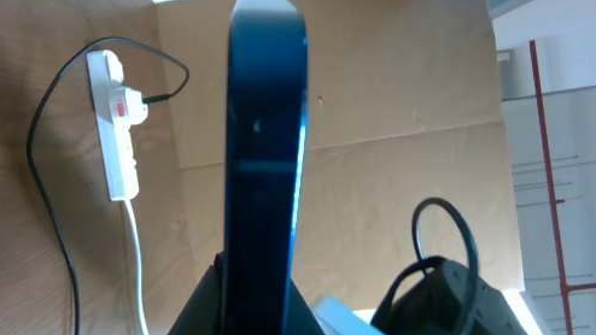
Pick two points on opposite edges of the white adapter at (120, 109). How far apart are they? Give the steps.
True size ≈ 20.5 cm
Opposite edges: (111, 52), (135, 196)
Apparent size = √((135 − 111)² + (196 − 52)²) = 146 px
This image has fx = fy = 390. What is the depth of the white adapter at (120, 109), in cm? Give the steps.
Depth = focal length × true size ÷ apparent size = 390 × 20.5 ÷ 146 = 54.8 cm
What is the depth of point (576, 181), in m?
2.73
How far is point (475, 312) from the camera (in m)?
0.22
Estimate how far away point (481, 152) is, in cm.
89.3
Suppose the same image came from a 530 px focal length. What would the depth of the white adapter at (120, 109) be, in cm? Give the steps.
Depth = focal length × true size ÷ apparent size = 530 × 20.5 ÷ 146 = 74.4 cm
